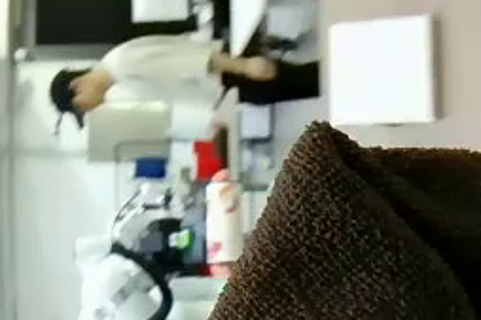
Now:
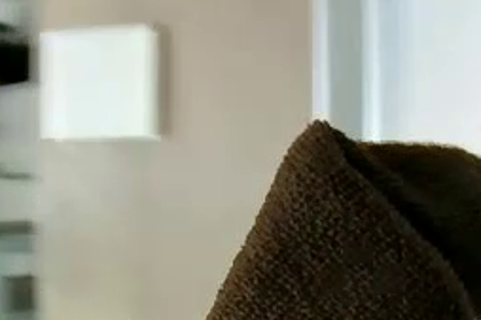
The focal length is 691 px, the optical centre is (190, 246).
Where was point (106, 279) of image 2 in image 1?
hidden
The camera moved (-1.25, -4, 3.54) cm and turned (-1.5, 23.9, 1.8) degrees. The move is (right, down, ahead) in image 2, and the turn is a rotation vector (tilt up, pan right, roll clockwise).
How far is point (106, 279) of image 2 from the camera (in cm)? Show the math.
Match in image 1: hidden, so can't triangulate
Depth by eye ≈ 80.0 cm
